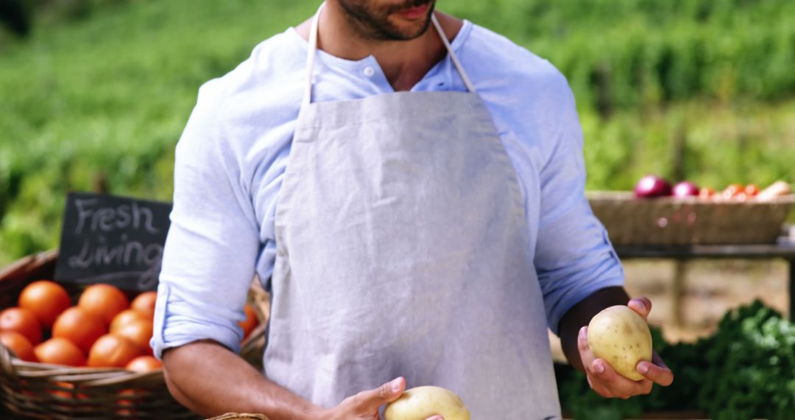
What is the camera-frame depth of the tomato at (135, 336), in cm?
242.0
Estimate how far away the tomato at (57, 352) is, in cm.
238.5
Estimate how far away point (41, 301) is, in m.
2.652
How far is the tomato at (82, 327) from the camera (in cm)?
251.2
